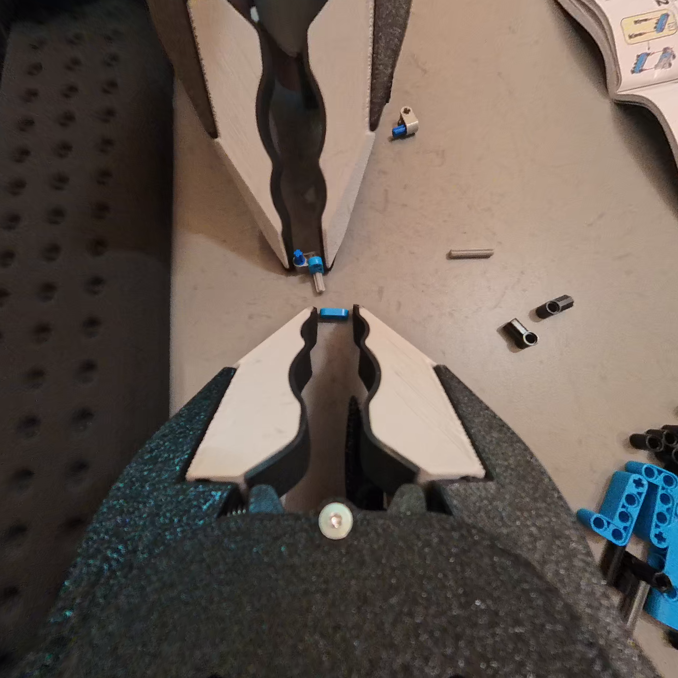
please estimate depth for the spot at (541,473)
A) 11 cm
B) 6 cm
B
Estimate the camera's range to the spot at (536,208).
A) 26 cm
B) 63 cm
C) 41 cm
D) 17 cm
D
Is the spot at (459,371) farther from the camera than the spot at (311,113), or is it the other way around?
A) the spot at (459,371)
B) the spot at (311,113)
B
